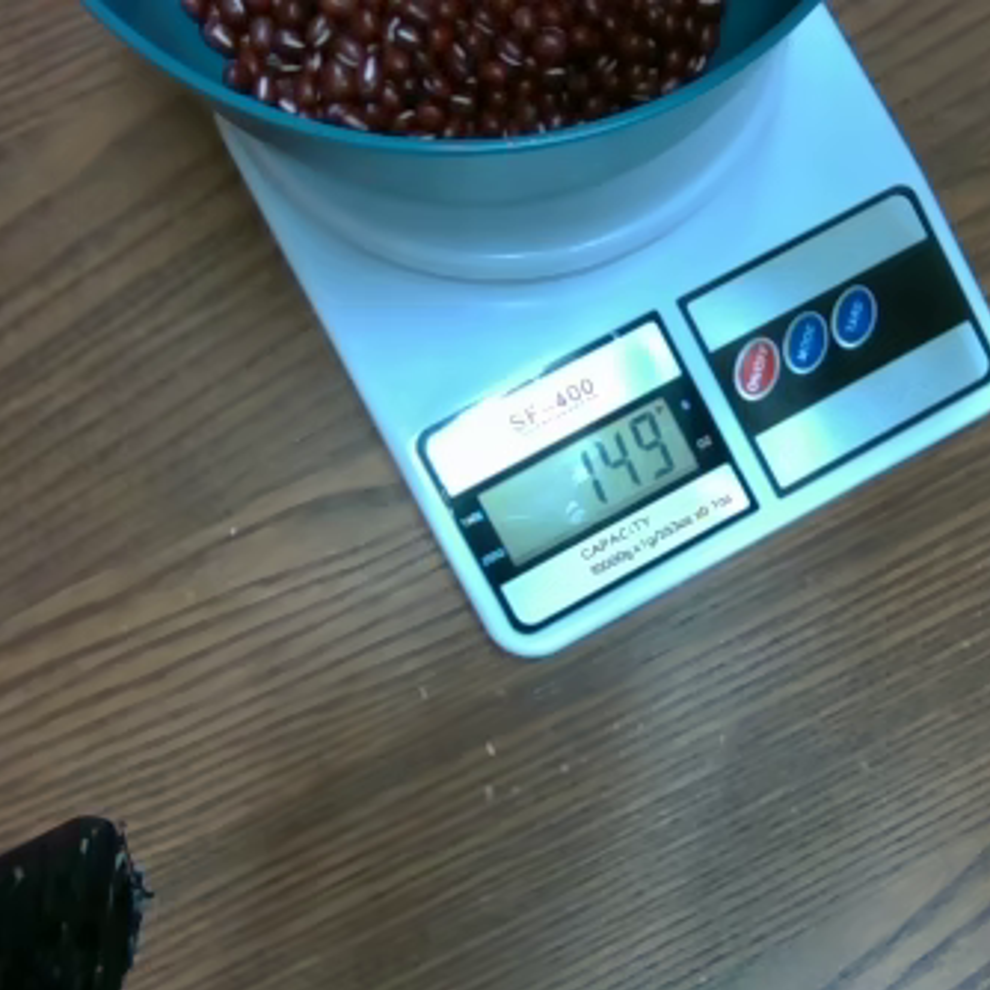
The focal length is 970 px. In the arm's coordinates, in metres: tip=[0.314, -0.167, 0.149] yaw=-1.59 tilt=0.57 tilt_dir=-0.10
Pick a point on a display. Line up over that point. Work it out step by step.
Display: at (623, 460)
Spot straight below the gripper: (569, 736)
Error right in the image: about 0.012 m
Error up in the image: about 0.068 m
Image right, in the arm's axes = (cos(yaw), sin(yaw)) = (cos(-1.59), sin(-1.59)) = (-0.019, -1.000)
Image up, in the arm's axes = (-sin(yaw), cos(yaw)) = (1.000, -0.019)
Move = error right * image right + error up * image up = 0.012 * (-0.019, -1.000) + 0.068 * (1.000, -0.019) = (0.068, -0.013) m
New position = tip + move = (0.314, -0.167) + (0.068, -0.013) = (0.382, -0.180) m
Distance to move = sqrt(0.068^2 + (-0.013)^2) = 0.069 m
Already lined up (within 0.02 m)? 0.069 >= 0.02, so no
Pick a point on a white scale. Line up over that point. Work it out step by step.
White scale: at (650, 354)
Spot straight below the gripper: (569, 736)
Error right in the image: about 0.018 m
Error up in the image: about 0.094 m
Image right, in the arm's axes = (cos(yaw), sin(yaw)) = (cos(-1.59), sin(-1.59)) = (-0.019, -1.000)
Image up, in the arm's axes = (-sin(yaw), cos(yaw)) = (1.000, -0.019)
Move = error right * image right + error up * image up = 0.018 * (-0.019, -1.000) + 0.094 * (1.000, -0.019) = (0.094, -0.020) m
New position = tip + move = (0.314, -0.167) + (0.094, -0.020) = (0.408, -0.187) m
Distance to move = sqrt(0.094^2 + (-0.020)^2) = 0.096 m
Already lined up (within 0.02 m)? 0.096 >= 0.02, so no
